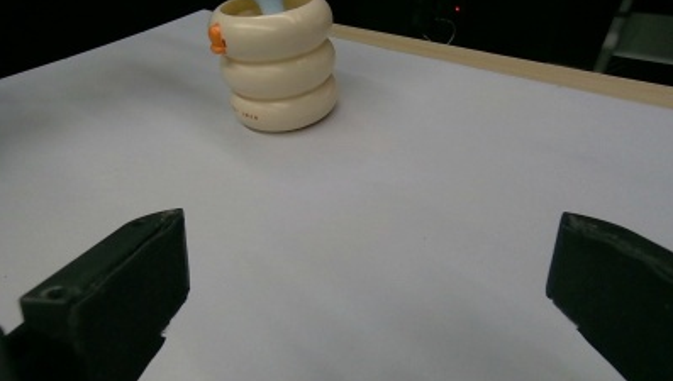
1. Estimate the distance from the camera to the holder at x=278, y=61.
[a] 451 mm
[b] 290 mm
b
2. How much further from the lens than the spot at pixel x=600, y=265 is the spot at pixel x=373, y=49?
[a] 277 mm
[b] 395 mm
b
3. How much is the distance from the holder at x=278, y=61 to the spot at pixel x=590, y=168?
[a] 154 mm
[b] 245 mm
b
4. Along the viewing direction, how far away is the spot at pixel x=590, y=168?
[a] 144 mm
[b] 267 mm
b
